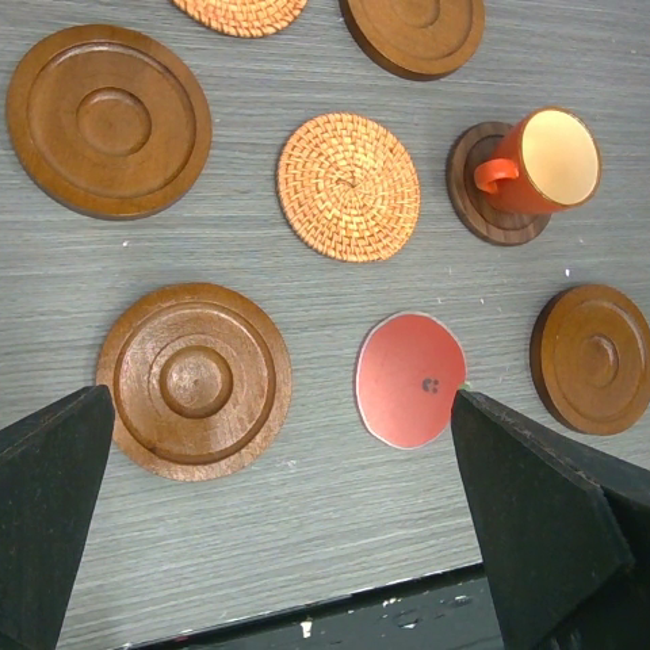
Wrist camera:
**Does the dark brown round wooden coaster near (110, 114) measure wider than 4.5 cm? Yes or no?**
Yes

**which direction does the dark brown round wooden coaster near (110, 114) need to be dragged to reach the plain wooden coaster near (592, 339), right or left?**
Right

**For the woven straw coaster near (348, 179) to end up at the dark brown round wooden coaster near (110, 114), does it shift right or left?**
Left

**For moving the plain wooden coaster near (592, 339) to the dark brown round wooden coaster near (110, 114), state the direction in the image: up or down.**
Up

